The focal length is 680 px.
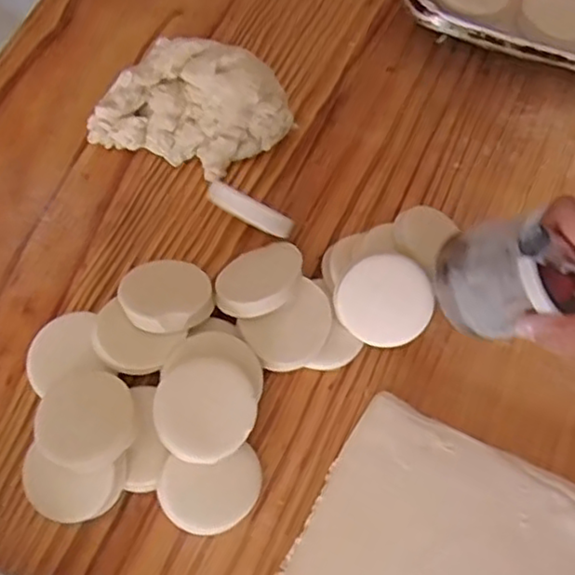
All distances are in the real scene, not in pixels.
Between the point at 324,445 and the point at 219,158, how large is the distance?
10.31 inches

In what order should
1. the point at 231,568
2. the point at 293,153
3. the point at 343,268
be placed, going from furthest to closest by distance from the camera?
the point at 293,153 → the point at 343,268 → the point at 231,568

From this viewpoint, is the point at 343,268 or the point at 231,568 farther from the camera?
the point at 343,268

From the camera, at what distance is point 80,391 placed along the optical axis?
1.648 ft

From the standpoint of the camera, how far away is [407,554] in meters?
0.49

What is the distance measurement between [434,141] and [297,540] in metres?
0.37

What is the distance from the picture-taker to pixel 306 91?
633mm

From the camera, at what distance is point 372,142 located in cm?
61.9

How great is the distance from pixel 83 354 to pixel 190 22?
341 millimetres

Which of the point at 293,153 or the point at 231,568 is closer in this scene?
the point at 231,568

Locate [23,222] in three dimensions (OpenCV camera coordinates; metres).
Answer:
(-0.227, -0.056, 0.579)

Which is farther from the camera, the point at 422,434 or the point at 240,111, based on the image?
the point at 240,111

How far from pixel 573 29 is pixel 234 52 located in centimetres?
30.3

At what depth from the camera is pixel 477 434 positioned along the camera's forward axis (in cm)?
54.4

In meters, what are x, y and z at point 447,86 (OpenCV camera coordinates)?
(0.150, -0.189, 0.640)

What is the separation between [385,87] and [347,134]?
6.3 centimetres

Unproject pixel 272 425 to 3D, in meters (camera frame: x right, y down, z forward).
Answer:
(-0.012, 0.108, 0.531)

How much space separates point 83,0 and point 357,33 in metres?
0.27

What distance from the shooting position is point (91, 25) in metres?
0.64

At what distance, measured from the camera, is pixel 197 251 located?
22.38 inches

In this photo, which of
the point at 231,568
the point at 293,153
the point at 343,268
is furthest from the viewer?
the point at 293,153

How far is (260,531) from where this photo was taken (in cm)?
50.1

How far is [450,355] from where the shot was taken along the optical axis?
0.55 meters
